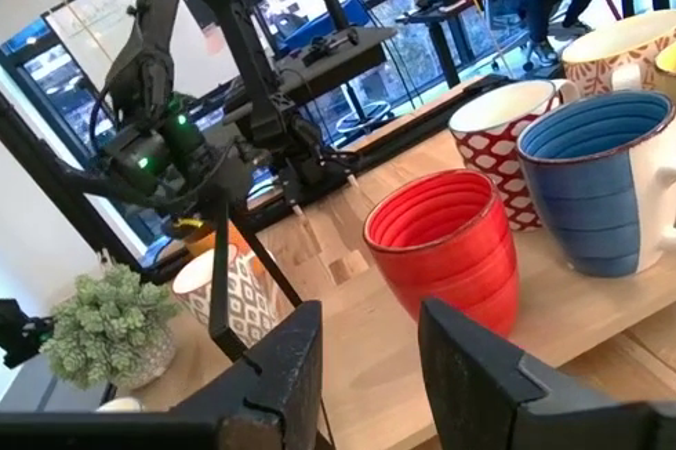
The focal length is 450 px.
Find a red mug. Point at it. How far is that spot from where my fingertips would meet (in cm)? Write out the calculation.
Where the fingertips would meet: at (371, 317), depth ≈ 10.9 cm
Red mug: at (444, 199), depth ≈ 31.6 cm
Ahead = object depth − fingertip depth = 31.6 − 10.9 = 20.7 cm
Right of the fingertips ≈ 7.2 cm
Down from the fingertips ≈ -4.8 cm
Total distance = √(ahead² + right² + down²) = √(20.7² + 7.2² + (-4.8)²) = 22.4 cm
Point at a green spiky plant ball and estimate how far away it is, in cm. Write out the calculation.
Position in the image: (109, 322)
Opposite edges: (67, 299), (144, 358)
Size in pixels = √((144 − 67)² + (358 − 299)²) = 97 px
Real size ≈ 10.7 cm
Distance from the camera = focal length × real size / size in pixels = 450 × 10.7 / 97 = 49.6 cm
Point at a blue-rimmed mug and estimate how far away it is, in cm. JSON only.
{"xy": [606, 166], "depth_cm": 24.5}
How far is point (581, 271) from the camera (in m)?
0.319
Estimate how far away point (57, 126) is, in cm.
331.7
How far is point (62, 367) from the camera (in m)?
0.474
